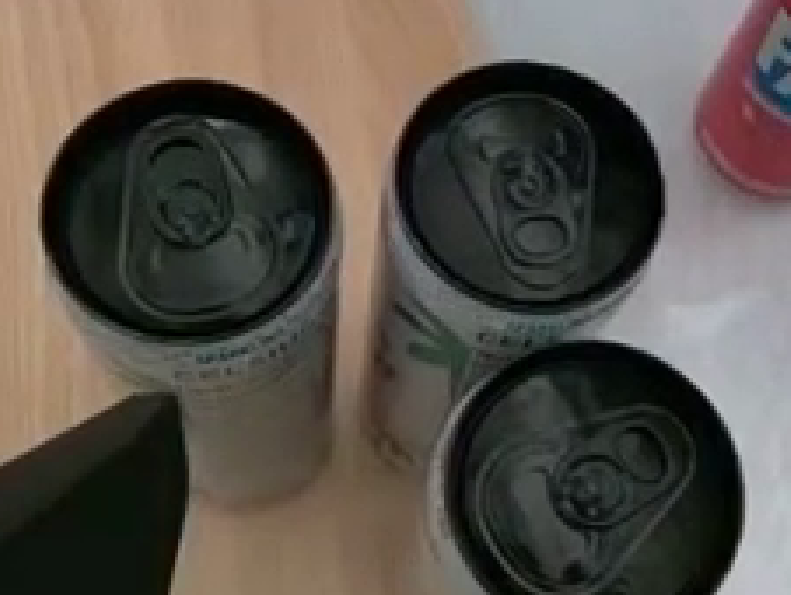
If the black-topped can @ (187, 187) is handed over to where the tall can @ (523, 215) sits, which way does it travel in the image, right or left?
right
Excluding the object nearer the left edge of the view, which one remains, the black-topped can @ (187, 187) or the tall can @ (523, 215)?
the tall can
